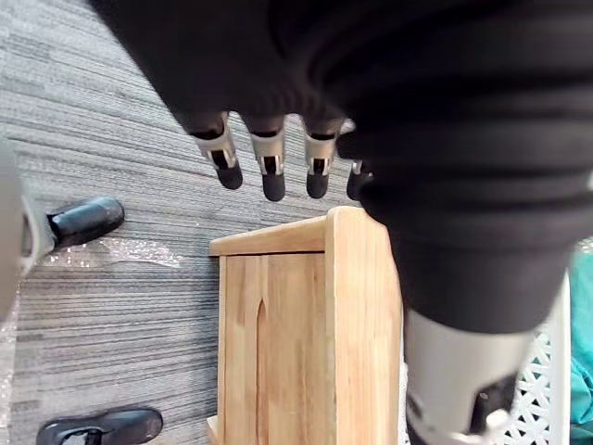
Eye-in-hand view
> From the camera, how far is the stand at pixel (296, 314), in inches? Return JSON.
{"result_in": 11.4}
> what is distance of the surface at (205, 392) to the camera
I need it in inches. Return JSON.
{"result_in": 22.2}
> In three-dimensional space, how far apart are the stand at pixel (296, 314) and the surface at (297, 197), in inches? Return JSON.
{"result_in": 18.0}
